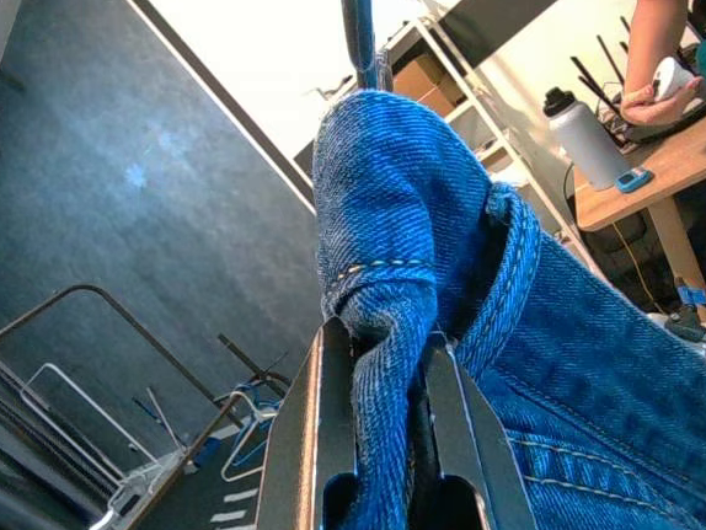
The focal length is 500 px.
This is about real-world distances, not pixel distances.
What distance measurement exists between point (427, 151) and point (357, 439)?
57 millimetres

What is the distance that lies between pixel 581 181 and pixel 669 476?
116.6 centimetres

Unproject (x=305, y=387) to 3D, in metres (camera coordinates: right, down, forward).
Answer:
(-0.007, 0.019, 0.077)

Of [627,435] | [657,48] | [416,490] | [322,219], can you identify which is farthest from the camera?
[657,48]

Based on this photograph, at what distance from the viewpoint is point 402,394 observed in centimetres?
7.4

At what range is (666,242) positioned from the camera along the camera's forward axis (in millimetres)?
1029

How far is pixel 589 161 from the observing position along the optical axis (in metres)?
1.037

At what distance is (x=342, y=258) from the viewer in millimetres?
91

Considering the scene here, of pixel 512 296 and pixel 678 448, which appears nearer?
pixel 512 296

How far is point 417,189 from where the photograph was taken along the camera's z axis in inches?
3.86

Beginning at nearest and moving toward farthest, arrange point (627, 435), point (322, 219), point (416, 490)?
point (416, 490) < point (322, 219) < point (627, 435)

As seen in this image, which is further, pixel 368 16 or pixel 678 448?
pixel 678 448

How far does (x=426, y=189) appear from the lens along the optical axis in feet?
0.326

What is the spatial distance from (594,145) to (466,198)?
1055 mm

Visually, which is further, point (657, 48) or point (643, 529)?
point (657, 48)

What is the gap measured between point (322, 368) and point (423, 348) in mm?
17

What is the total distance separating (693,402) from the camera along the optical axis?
15.2cm

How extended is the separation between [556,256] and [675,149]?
42.71 inches

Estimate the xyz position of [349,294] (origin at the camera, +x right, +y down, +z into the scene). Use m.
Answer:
(-0.001, 0.005, 0.087)

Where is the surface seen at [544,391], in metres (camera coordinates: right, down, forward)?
(0.046, 0.031, 0.122)

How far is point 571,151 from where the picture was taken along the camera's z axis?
1.054m

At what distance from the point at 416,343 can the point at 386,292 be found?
0.034ft

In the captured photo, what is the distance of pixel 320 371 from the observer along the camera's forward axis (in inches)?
3.07
